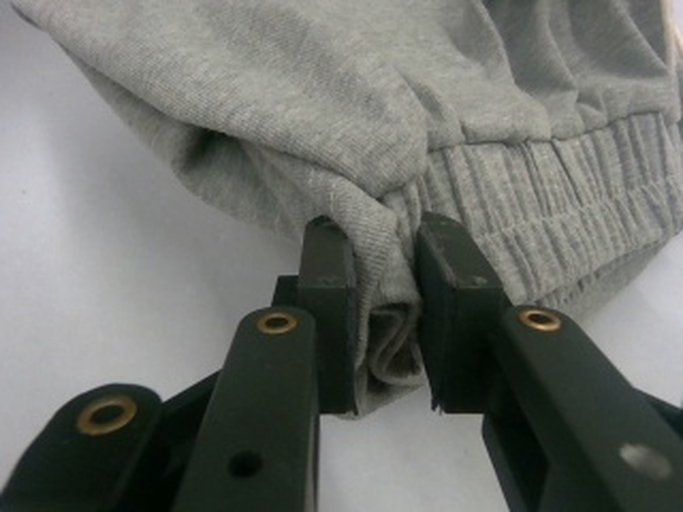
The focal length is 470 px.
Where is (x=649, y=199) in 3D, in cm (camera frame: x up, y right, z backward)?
(1.9, 10.2, -15.2)

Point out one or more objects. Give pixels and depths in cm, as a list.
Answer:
- ribbed waistband (579, 201): 14.3 cm
- grey fabric (366, 118): 10.4 cm

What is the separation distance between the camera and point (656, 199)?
0.496 ft

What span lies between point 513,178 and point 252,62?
0.255ft

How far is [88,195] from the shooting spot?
7.38 inches

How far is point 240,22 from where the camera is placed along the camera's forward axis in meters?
0.114

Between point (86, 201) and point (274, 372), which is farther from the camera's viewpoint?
point (86, 201)

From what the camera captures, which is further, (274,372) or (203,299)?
(203,299)

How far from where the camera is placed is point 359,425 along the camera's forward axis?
15.2cm

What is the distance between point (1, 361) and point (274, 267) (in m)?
0.094

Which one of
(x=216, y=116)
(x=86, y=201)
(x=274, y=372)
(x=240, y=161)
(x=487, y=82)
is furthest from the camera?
(x=86, y=201)

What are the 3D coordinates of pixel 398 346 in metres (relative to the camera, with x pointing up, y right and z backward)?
(-0.019, 0.012, -0.099)

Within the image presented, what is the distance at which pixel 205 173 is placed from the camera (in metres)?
0.133

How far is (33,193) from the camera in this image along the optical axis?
0.186 meters

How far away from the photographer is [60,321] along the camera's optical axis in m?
0.160

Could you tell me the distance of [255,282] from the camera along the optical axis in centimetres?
17.4

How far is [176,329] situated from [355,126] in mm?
101

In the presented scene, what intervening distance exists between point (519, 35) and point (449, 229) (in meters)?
0.112
